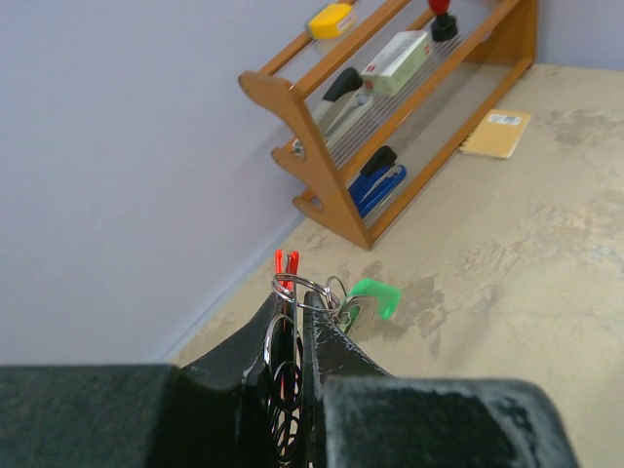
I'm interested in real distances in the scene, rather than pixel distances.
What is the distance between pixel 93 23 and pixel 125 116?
105 millimetres

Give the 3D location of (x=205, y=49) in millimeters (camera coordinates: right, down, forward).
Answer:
(-152, -257, 514)

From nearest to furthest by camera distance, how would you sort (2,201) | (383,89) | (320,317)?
(320,317) < (2,201) < (383,89)

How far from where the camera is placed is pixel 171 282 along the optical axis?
625 millimetres

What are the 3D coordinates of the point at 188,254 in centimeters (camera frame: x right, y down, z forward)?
(-21.2, 2.9, 62.5)

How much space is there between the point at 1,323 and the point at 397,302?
1.734ft

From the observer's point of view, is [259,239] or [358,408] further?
[259,239]

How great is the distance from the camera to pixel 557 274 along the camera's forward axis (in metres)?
0.47

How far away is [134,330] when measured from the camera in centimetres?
61.6

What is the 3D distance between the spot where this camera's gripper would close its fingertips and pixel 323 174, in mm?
358

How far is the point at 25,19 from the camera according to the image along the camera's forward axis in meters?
0.39

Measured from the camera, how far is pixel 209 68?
1.732 feet

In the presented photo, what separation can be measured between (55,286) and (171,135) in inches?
10.30

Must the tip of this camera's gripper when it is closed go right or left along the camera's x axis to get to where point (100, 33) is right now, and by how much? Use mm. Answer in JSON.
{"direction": "left", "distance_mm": 243}

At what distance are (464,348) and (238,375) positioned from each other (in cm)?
45.5

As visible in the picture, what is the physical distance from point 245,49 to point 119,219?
11.99 inches

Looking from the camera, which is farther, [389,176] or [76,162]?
[389,176]

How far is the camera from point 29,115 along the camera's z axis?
42.5 centimetres

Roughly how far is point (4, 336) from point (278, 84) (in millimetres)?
487

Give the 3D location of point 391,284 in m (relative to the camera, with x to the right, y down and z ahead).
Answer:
(0.110, 0.069, 0.559)

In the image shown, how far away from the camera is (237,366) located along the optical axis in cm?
7.7

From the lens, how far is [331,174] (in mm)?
472

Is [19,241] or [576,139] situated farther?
[576,139]

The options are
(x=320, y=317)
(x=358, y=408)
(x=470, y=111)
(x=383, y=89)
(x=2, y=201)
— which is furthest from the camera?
(x=470, y=111)

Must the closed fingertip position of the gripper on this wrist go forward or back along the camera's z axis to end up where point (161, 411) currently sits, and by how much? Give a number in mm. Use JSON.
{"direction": "back", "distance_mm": 118}

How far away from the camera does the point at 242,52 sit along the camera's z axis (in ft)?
1.80

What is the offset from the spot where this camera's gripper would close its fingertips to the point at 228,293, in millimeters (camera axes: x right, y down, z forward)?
(-149, 76, 529)
